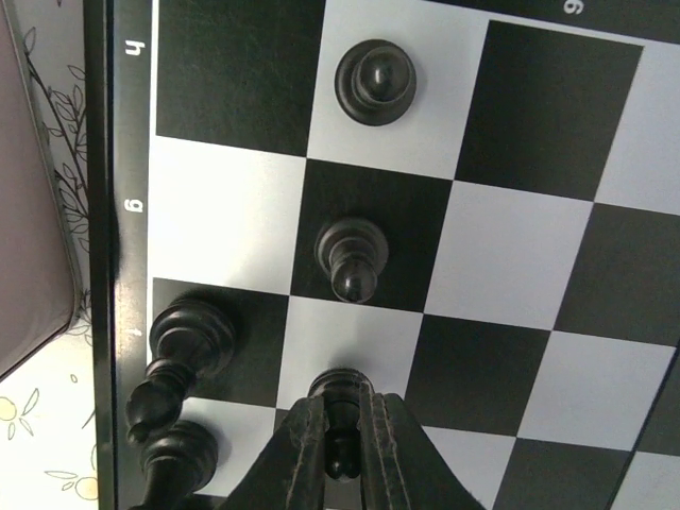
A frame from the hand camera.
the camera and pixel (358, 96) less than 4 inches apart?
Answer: Yes
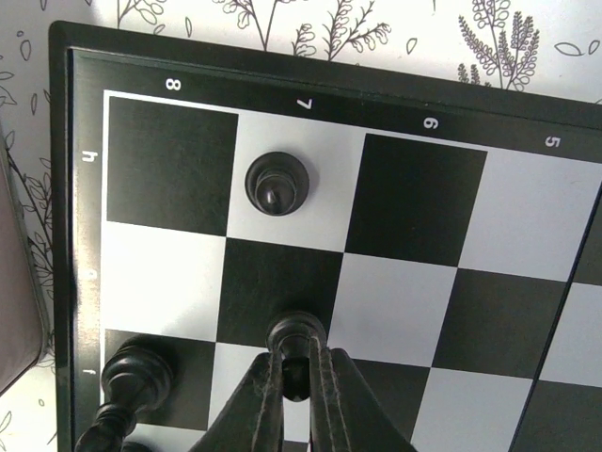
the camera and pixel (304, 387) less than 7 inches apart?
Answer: Yes
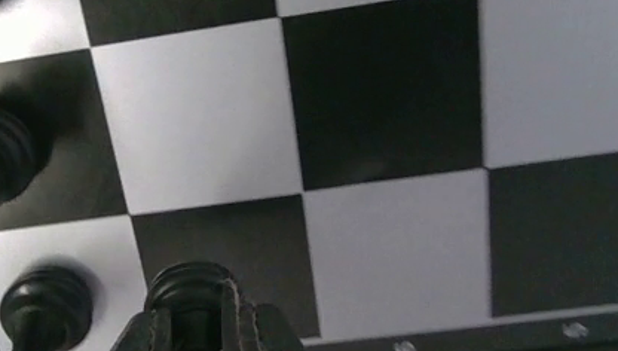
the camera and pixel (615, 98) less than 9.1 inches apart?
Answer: Yes
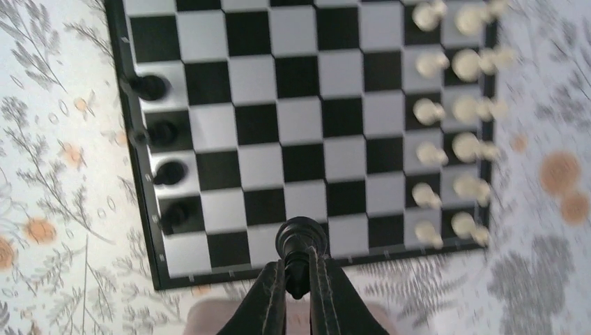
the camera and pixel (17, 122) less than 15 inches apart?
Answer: Yes
